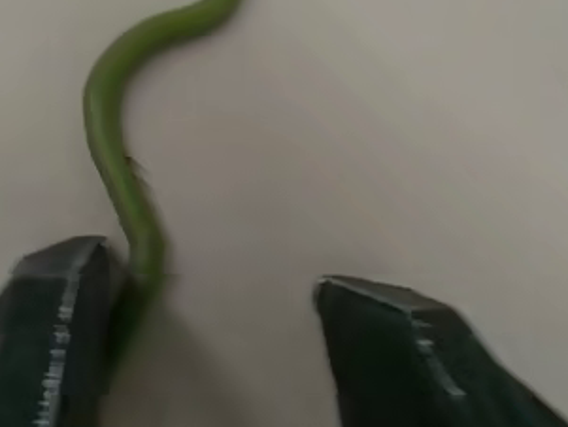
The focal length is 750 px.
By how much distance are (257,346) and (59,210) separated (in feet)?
0.11

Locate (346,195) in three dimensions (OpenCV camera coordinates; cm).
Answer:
(0.9, -0.3, 11.6)

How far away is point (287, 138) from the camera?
0.12 meters

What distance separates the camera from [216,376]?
0.10 m

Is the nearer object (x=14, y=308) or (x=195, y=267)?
(x=14, y=308)

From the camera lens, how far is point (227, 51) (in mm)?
114

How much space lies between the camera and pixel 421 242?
119 millimetres

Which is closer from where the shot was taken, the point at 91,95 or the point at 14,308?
the point at 14,308

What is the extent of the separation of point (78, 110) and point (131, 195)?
0.01 meters

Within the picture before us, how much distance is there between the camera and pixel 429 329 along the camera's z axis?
0.08 metres

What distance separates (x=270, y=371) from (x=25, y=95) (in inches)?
2.06

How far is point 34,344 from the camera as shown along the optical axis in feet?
0.22

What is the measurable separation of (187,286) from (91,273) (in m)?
0.02

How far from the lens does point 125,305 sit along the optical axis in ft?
0.33

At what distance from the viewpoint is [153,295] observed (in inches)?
4.02

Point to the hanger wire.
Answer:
[116,150]

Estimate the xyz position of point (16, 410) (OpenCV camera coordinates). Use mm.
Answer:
(-22, 16, 58)

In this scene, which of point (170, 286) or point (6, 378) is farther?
point (170, 286)
